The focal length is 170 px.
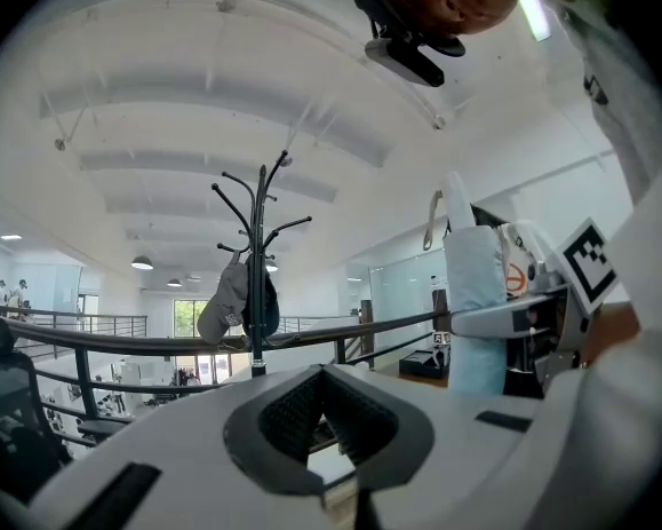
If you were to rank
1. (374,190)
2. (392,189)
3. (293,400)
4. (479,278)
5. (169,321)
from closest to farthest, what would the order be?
(293,400)
(479,278)
(392,189)
(374,190)
(169,321)

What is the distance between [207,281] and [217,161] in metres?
4.43

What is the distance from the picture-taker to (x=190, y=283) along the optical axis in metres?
5.03

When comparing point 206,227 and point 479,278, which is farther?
point 206,227

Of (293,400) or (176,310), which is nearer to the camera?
(293,400)

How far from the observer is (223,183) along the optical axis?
120.80 inches

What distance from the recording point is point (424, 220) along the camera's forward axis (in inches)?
86.20

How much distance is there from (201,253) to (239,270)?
18.906 feet

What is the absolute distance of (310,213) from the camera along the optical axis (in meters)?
4.54

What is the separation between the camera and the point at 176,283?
468.3 cm

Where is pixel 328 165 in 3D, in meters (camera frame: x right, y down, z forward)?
(-0.028, -1.945, 3.145)

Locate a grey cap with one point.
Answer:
(224,303)

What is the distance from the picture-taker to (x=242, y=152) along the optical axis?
2.58 meters

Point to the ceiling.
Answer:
(183,120)

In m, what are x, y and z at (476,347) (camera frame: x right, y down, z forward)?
(0.148, 0.080, 0.135)

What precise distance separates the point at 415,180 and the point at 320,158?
1.72 metres

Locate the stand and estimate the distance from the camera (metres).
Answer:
(256,247), 0.563 metres

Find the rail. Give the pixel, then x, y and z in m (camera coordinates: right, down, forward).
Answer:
(183,345), at (-0.646, 0.345, 0.562)

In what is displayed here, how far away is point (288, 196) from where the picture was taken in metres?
3.85

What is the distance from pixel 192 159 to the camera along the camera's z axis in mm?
2387

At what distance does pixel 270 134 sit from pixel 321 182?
1490 millimetres
